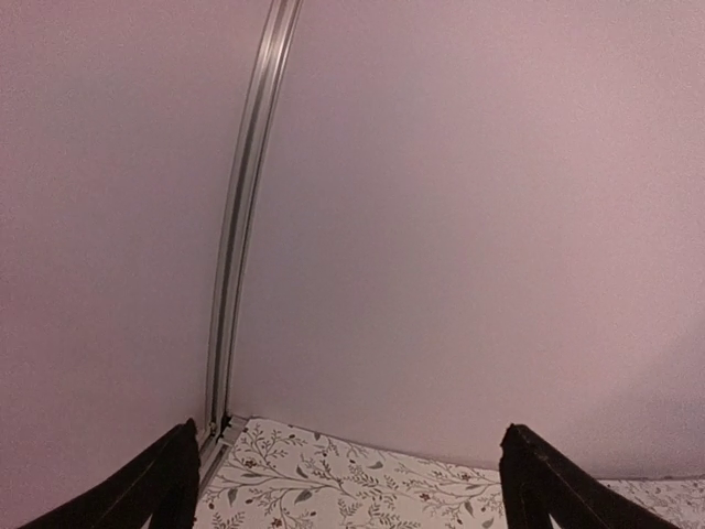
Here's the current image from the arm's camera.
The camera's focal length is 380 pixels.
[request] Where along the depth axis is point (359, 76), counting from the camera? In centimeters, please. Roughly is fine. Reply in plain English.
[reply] Point (359, 76) lies at roughly 44 centimeters from the camera.
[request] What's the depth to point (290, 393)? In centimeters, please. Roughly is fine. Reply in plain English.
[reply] Seen from the camera, point (290, 393) lies at a depth of 56 centimeters.
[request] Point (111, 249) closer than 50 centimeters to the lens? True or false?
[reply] True
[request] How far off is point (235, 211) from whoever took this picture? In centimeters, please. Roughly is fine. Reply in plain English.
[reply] From the viewpoint of this photo, point (235, 211) is 47 centimeters away.
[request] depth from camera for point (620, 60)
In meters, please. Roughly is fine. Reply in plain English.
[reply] The camera sees point (620, 60) at a depth of 0.39 meters.
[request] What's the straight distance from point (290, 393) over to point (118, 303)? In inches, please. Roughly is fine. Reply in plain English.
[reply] The distance separating point (290, 393) and point (118, 303) is roughly 14 inches.
